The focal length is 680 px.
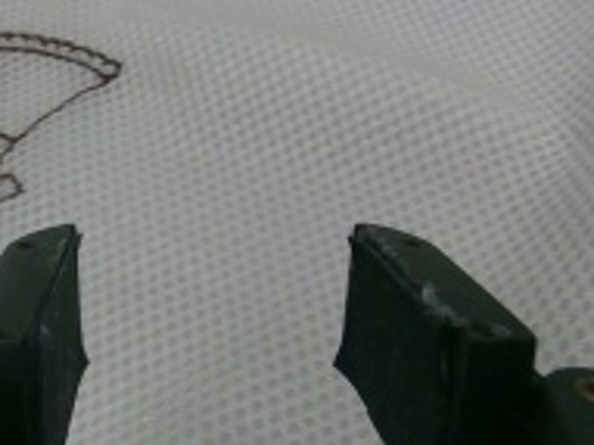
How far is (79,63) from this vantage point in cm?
22.9

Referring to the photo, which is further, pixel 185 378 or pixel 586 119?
pixel 586 119

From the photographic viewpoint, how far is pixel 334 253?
0.194m

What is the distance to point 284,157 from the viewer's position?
0.694 ft

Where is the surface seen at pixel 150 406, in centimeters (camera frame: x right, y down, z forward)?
(-3.8, 4.7, 16.9)

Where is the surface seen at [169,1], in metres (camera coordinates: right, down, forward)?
(-0.047, -0.080, 0.244)

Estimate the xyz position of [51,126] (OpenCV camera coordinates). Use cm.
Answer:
(-8.1, -3.2, 21.6)

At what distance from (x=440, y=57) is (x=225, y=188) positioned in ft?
0.276

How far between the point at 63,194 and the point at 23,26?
0.078 meters

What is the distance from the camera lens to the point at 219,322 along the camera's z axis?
0.182 m

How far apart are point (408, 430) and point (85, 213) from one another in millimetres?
139

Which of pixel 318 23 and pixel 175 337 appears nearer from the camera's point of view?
pixel 175 337

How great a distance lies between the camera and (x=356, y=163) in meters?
0.211

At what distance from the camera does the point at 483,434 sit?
0.079 metres

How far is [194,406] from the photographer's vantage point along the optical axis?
17.0cm

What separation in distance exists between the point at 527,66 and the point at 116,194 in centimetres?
13.7

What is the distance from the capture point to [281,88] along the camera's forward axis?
0.222 meters

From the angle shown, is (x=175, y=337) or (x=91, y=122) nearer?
(x=175, y=337)

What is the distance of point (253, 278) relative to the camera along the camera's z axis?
0.622ft

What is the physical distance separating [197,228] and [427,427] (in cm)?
12.6

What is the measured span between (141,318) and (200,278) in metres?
0.020
